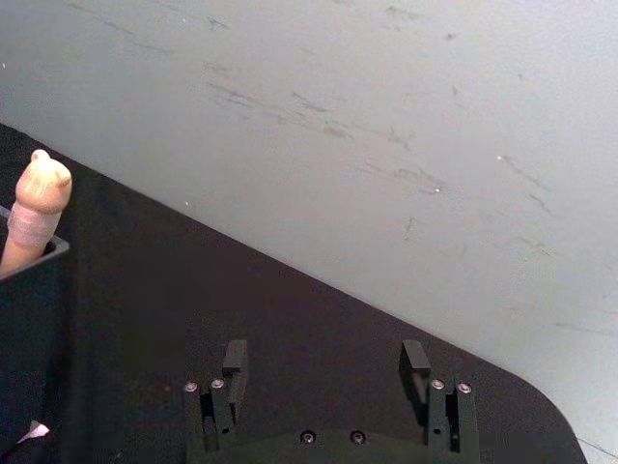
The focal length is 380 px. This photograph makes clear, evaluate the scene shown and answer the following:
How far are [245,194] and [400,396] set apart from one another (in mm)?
270

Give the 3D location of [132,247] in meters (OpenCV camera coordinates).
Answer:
(-0.175, 0.016, 0.382)

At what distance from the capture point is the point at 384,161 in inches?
15.37

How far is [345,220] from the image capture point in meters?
0.43

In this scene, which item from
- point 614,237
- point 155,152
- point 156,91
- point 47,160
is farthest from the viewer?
point 155,152

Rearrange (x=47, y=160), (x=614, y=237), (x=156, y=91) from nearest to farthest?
(x=47, y=160) → (x=614, y=237) → (x=156, y=91)

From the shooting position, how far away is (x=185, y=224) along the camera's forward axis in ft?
1.46

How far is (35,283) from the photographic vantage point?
0.512 feet

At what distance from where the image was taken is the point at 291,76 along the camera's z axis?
15.19 inches

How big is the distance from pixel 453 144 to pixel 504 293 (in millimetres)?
170

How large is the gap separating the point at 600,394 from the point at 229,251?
44.1 centimetres

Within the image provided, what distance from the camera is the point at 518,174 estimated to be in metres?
0.36

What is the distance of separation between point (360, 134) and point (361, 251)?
130mm

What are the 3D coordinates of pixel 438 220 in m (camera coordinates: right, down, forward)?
(0.138, -0.012, 0.396)

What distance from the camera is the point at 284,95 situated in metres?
0.40

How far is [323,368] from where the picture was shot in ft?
1.11

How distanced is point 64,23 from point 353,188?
385 millimetres

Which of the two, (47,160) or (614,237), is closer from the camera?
(47,160)

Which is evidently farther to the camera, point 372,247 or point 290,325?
point 372,247

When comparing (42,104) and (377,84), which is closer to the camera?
(377,84)

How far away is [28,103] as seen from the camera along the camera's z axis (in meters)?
0.49

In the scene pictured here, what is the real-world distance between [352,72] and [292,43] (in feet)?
0.22

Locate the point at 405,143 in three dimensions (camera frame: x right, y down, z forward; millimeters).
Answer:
(98, -88, 378)
